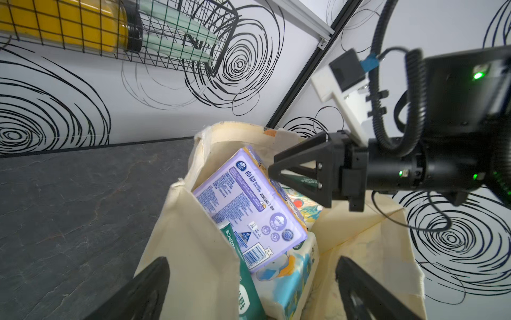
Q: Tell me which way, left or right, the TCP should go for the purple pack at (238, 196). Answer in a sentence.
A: To reach the purple pack at (238, 196), the hand has to go left.
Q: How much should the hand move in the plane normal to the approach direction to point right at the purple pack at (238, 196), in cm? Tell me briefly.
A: You'd move 2.0 cm left and 5.5 cm down.
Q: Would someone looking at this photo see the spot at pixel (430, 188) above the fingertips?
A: Yes.
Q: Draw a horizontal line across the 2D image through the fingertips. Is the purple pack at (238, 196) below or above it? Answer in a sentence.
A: The purple pack at (238, 196) appears above the fingertips in the 2D image.
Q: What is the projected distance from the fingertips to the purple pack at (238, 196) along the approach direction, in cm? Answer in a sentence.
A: Along the tool axis, the purple pack at (238, 196) sits beyond the tool tip by 12.8 cm.
